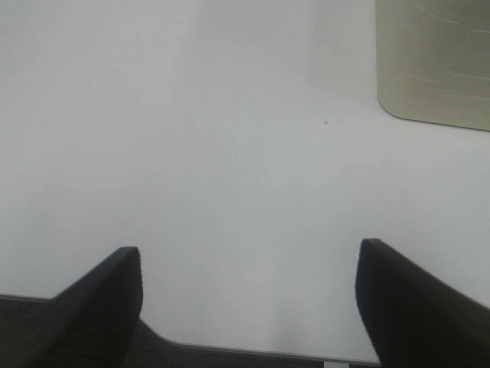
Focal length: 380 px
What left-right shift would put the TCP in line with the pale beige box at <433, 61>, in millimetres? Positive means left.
-186

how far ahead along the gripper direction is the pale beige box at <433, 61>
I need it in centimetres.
27.7

